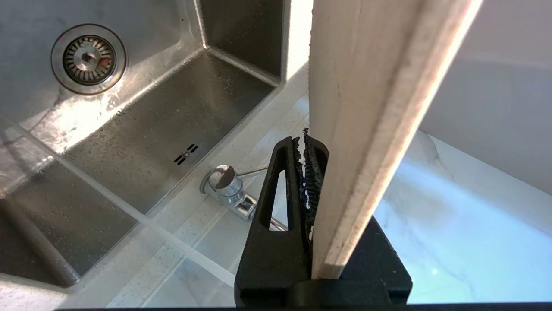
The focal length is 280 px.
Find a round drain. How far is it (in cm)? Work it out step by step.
Location: (89, 54)
Edge pixels: (88, 24), (88, 94)
Apparent size = 94 - 24 = 70 px
Actual size ~ 11.3 cm
Depth = focal length * actual size / apparent size = 280 * 11.3 / 70 = 45.2 cm
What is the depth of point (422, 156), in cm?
65.8
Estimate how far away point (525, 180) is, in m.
0.619
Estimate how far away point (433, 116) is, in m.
0.661
